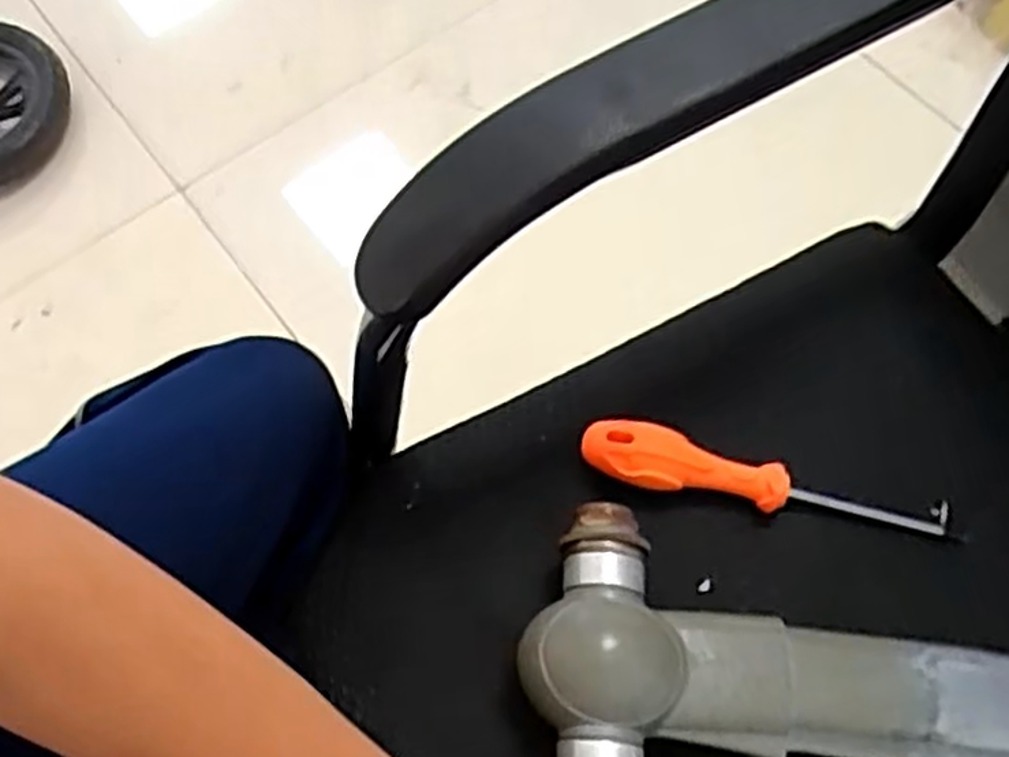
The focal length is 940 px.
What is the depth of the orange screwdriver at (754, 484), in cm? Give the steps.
Edge pixels: (580, 439), (949, 530)
True size parallel to the image plane ≈ 20.2 cm
Size in the image = √((949 - 580)² + (530 - 439)²) = 380 px
Depth = focal length · true size / size in the image = 940 · 20.2 / 380 = 50.0 cm
